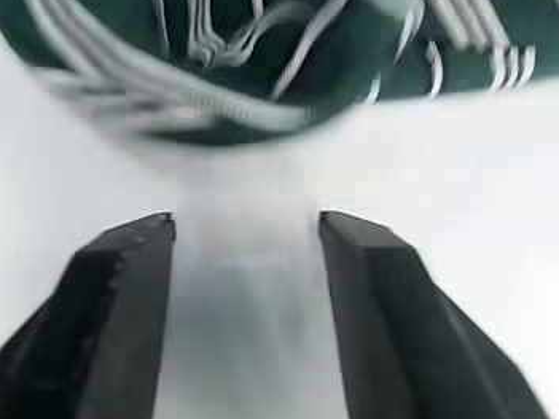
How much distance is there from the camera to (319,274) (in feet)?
0.341

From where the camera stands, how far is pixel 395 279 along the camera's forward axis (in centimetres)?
6.9

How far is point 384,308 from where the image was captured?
0.066 m

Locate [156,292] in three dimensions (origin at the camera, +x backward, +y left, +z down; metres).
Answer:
(-0.081, 0.021, 0.014)

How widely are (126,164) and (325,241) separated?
0.156 ft

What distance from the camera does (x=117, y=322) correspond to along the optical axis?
0.064m

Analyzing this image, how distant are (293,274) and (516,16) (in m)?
0.092

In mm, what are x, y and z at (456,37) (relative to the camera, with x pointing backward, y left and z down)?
(-128, -44, -43)

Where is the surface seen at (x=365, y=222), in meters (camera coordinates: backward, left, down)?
(-0.085, -0.015, 0.002)

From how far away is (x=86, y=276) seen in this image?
2.58 inches

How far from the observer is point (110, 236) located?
0.076 m

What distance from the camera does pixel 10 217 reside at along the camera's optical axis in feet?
0.329

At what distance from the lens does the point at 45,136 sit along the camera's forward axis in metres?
0.104

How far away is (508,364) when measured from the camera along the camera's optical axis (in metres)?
0.064
